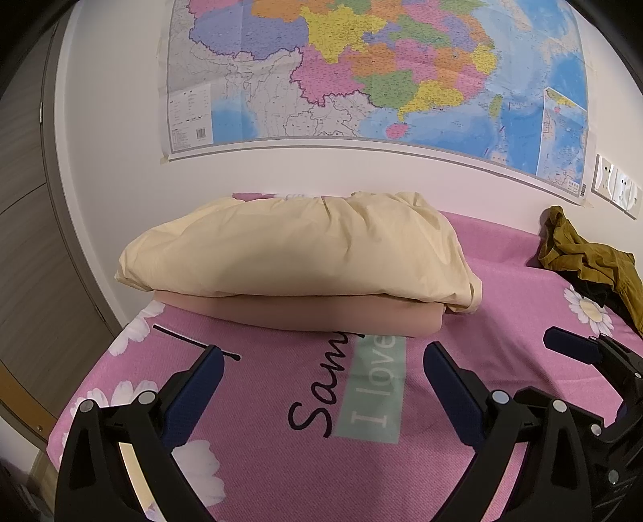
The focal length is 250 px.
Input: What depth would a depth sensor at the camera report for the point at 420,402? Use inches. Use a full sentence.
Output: The distance from the camera to the point at 420,402 is 6.7 inches.
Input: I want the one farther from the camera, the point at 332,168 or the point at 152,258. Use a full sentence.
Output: Between the point at 152,258 and the point at 332,168, the one that lies farther from the camera is the point at 332,168.
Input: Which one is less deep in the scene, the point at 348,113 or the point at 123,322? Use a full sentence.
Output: Depth-wise, of the point at 348,113 and the point at 123,322, the nearer is the point at 348,113.
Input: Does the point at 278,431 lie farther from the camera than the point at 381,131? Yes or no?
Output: No.
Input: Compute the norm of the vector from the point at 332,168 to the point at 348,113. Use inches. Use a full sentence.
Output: As the crow flies, the point at 332,168 to the point at 348,113 is 4.1 inches.
